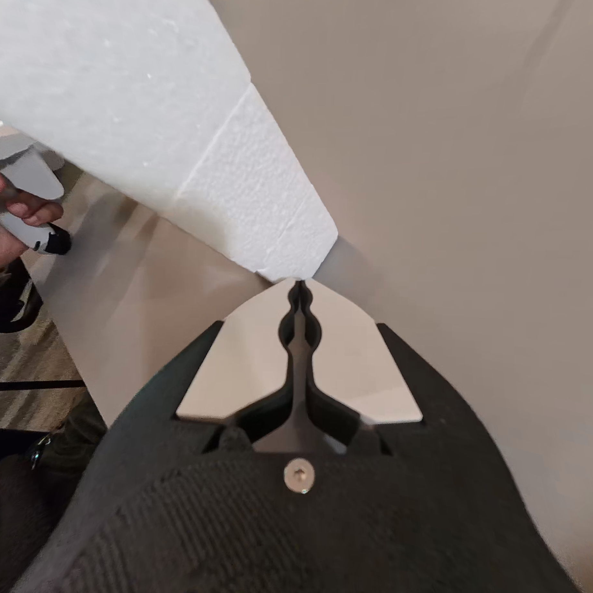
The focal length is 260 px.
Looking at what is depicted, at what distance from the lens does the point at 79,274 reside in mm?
285

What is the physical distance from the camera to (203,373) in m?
0.08

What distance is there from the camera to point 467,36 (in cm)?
16.2

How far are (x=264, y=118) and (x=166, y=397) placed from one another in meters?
0.09

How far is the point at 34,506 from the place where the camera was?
0.21m

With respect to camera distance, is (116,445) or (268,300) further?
(268,300)

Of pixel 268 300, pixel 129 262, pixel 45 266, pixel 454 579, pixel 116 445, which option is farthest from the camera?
pixel 45 266

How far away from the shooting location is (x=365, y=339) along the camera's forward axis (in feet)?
0.29

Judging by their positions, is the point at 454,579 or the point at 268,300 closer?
the point at 454,579

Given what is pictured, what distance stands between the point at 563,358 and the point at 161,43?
17.0 centimetres

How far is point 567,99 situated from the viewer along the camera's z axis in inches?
5.04

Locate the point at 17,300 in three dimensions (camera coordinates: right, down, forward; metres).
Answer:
(-0.956, 0.013, 0.914)

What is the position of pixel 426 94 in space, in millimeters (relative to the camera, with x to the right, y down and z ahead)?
(83, -129, 163)

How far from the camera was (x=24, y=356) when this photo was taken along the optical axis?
67.26 inches

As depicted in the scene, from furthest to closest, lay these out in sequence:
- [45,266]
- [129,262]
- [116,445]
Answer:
[45,266], [129,262], [116,445]

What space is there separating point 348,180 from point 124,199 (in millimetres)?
253

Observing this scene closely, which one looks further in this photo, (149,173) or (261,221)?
(261,221)

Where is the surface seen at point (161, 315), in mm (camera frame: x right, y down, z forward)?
(-109, 15, 213)

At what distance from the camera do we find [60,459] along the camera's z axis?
0.27 m

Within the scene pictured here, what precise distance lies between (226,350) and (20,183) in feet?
0.92

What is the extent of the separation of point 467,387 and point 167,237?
0.25 m

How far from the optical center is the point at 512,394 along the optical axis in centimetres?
10.7

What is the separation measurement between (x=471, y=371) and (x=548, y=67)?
0.549 ft
